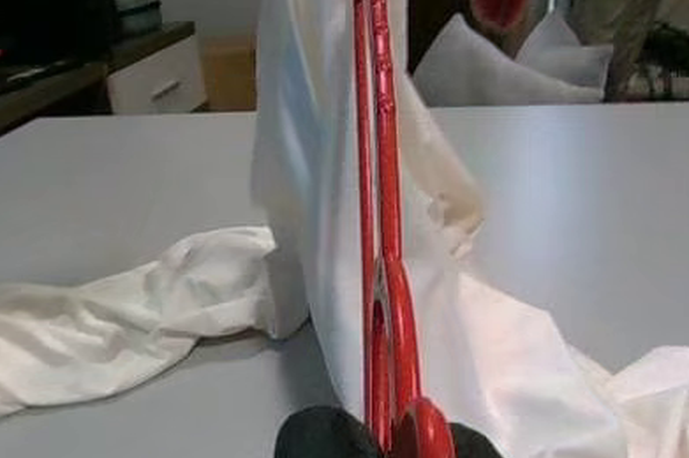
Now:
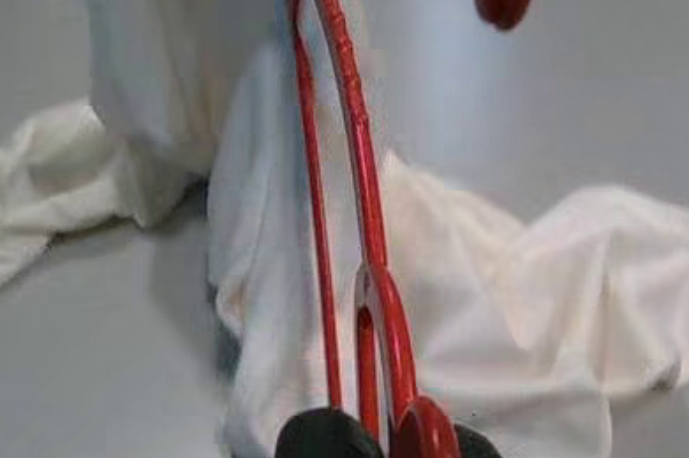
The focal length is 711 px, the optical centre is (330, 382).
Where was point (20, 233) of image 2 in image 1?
[172, 334]
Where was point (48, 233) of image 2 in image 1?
[195, 336]
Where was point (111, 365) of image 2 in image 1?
[243, 455]
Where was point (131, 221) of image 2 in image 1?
[264, 333]
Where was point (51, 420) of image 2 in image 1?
out of view
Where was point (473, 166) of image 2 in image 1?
[565, 318]
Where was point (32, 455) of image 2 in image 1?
out of view
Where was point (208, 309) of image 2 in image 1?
hidden
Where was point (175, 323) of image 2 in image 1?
hidden
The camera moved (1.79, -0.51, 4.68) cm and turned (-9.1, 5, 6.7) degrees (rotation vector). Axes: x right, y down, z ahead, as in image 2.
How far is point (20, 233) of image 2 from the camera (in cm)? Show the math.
Match in image 1: (172, 334)
Lens distortion: small
Corrected for the turn = (172, 334) rotated by (9.1, -5, -6.7) degrees = (90, 240)
Parallax in x = 90 - 20 = 70 px
Pixels from centre = 90 - 330 = -240 px
Depth = (focal length * move right - pixels from centre * move ahead) / parallax = (711 * 1.79 - (-240) * 4.68) / 70 = (1272.69 - (-1123.2)) / 70 = 2395.89 / 70 = 34.2 cm
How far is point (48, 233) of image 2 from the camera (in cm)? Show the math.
Match in image 1: (195, 336)
Lens distortion: small
Corrected for the turn = (195, 336) rotated by (9.1, -5, -6.7) degrees = (114, 239)
Parallax in x = 114 - 48 = 66 px
Pixels from centre = 114 - 330 = -216 px
Depth = (focal length * move right - pixels from centre * move ahead) / parallax = (711 * 1.79 - (-216) * 4.68) / 66 = (1272.69 - (-1010.88)) / 66 = 2283.57 / 66 = 34.6 cm
